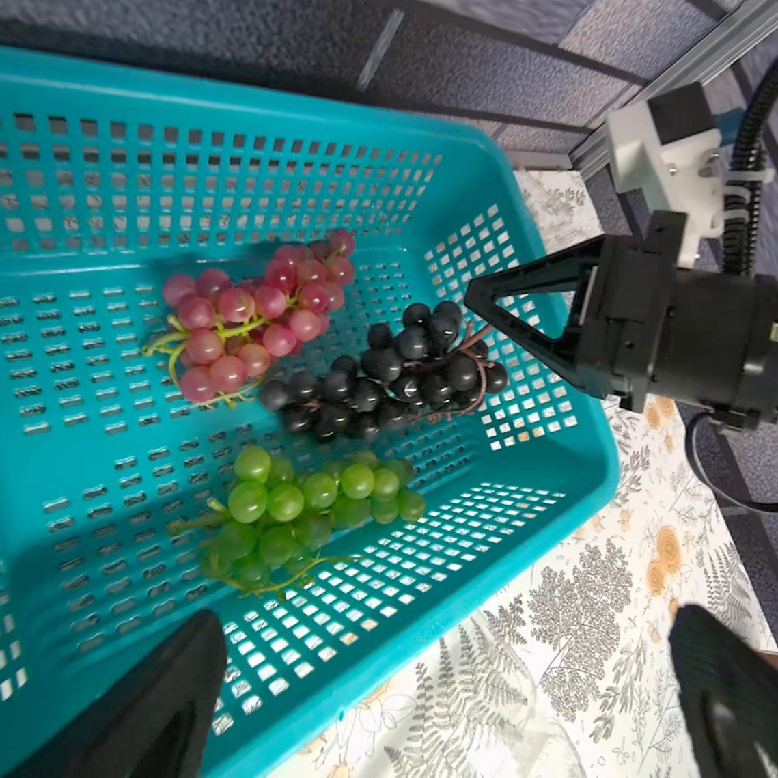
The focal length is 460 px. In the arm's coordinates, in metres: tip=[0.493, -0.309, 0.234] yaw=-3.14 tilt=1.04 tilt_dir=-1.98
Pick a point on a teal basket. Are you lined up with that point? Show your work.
Teal basket: at (5, 187)
Spot straight below the gripper: (233, 610)
Error right in the image ~ -0.133 m
Error up in the image ~ 0.157 m
Image right, in the arm's axes = (cos(yaw), sin(yaw)) = (cos(-3.14), sin(-3.14)) = (-1.000, -0.002)
Image up, in the arm's axes = (-sin(yaw), cos(yaw)) = (0.002, -1.000)
Move = error right * image right + error up * image up = -0.133 * (-1.000, -0.002) + 0.157 * (0.002, -1.000) = (0.133, -0.157) m
New position = tip + move = (0.493, -0.309) + (0.133, -0.157) = (0.626, -0.466) m
Length of the move = sqrt(0.133**2 + (-0.157)**2) = 0.206 m
Lined up (within 0.02 m)? 0.206 >= 0.02, so no
